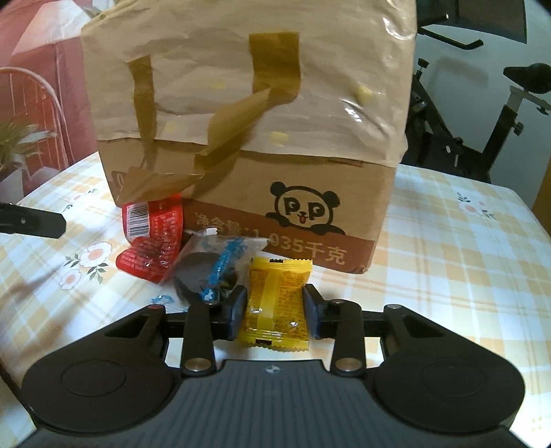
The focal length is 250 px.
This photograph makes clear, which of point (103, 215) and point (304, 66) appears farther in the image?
point (103, 215)

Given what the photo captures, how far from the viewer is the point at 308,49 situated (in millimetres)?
107

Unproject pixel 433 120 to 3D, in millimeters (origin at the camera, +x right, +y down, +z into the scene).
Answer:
(714, -474, 907)

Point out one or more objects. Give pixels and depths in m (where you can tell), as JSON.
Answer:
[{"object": "taped cardboard box", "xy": [241, 103], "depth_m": 0.115}, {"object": "yellow packet", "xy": [276, 321], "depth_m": 0.126}, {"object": "exercise bike", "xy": [502, 127]}]

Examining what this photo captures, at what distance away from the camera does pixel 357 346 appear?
64mm

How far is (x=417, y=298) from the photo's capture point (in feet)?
0.525

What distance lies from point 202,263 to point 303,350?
89mm

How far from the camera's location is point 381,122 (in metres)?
0.117

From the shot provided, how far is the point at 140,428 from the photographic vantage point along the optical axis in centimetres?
3.2

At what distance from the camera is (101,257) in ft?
0.671

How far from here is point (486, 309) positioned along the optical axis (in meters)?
0.139

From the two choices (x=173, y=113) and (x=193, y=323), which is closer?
(x=193, y=323)

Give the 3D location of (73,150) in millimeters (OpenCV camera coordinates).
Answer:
(-491, -189, 469)

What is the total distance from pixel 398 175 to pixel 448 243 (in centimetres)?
15.3

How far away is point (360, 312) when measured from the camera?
0.085 meters

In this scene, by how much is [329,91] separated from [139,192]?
0.131 meters

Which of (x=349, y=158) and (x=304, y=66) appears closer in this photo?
(x=304, y=66)

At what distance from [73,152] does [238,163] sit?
57.6cm
